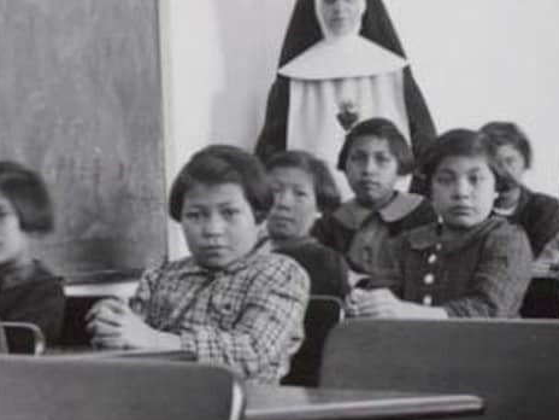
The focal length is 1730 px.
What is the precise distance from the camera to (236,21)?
5.86 m

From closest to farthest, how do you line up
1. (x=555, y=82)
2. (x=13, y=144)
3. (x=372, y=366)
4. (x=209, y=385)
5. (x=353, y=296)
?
1. (x=209, y=385)
2. (x=372, y=366)
3. (x=353, y=296)
4. (x=13, y=144)
5. (x=555, y=82)

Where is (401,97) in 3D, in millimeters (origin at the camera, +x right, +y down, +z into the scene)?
(408, -376, 5758)

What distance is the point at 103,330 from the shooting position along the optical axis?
302 cm

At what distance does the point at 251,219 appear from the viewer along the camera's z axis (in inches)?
134

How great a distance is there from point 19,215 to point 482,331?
248 centimetres

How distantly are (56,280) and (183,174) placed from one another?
20.3 inches

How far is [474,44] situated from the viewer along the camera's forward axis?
6698 millimetres

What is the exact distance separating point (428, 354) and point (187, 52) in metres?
3.85

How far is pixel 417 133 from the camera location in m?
5.74

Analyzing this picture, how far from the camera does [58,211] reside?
16.9ft

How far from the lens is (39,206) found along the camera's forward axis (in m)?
4.23

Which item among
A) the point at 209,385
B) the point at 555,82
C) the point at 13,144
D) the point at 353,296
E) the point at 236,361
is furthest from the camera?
the point at 555,82

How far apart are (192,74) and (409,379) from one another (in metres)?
3.84

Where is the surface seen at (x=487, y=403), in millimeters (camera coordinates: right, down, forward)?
(221, 206, 1831)

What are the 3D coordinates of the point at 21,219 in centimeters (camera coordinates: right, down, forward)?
(-62, 2, 418)

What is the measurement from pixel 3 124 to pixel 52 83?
0.77ft

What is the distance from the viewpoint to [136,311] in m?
3.52

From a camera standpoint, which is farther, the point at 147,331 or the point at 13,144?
the point at 13,144

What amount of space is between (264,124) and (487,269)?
6.06 ft

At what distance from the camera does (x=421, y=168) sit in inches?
182

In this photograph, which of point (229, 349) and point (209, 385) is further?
point (229, 349)

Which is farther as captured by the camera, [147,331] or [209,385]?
[147,331]
